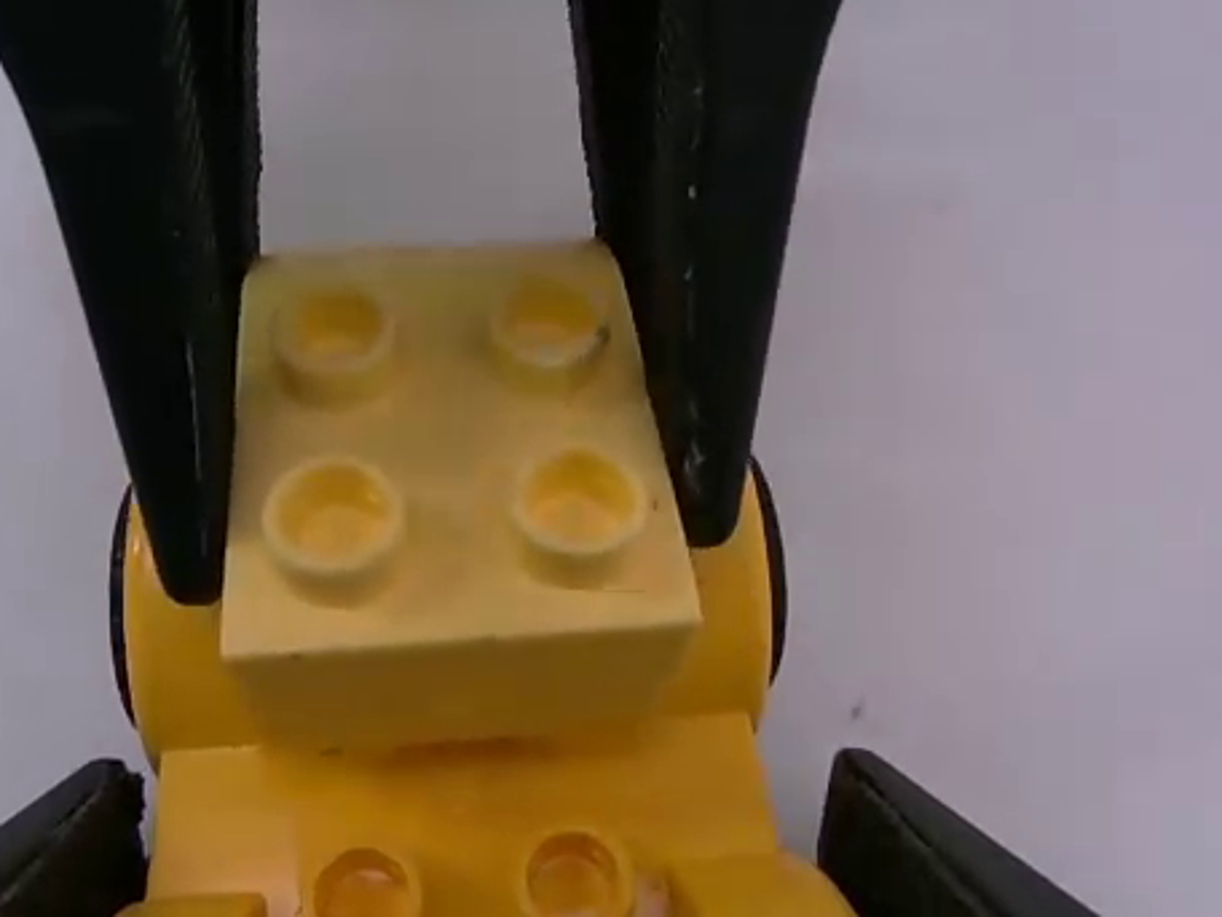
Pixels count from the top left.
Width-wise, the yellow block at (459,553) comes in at 3.3 centimetres.
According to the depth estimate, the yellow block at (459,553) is 7.5 centimetres from the camera.
